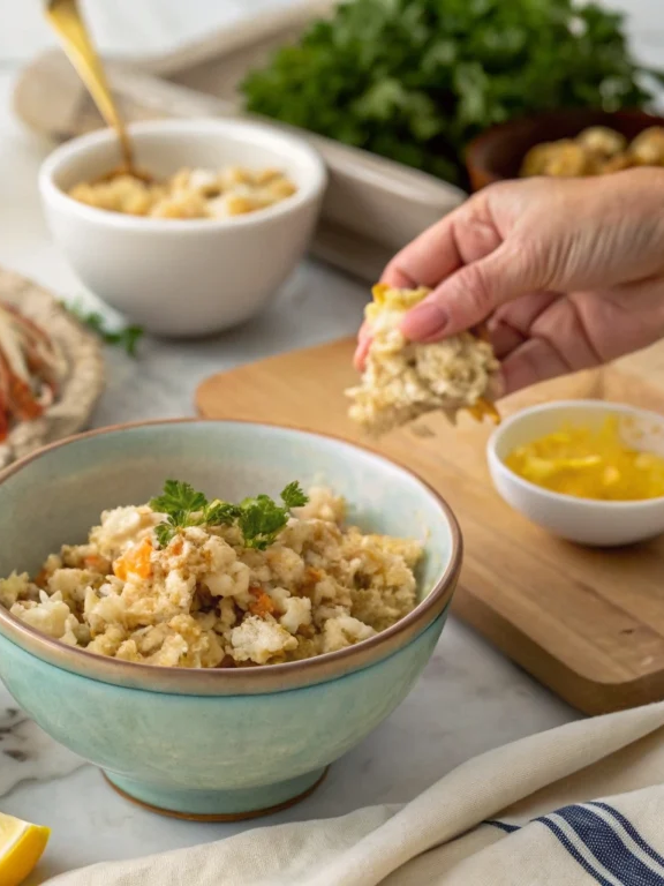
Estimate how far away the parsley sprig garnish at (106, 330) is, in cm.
80.5
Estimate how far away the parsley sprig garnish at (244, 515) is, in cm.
53.3
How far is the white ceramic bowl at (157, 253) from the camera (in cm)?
78.6
